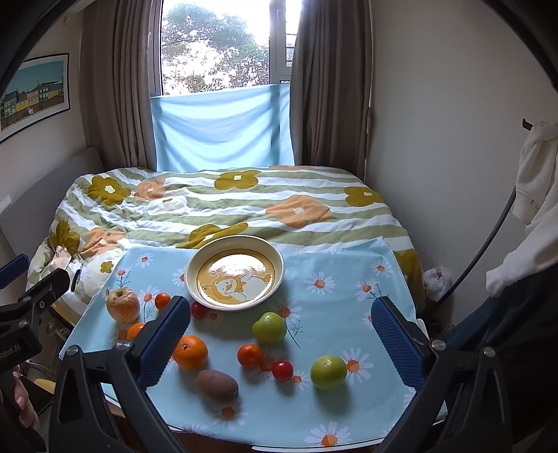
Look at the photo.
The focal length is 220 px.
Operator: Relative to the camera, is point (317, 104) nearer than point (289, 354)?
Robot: no
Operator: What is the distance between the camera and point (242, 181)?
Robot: Somewhere near 117.7 centimeters.
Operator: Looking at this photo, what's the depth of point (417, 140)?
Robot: About 83.1 centimeters from the camera.
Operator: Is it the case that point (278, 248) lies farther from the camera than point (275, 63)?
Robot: no
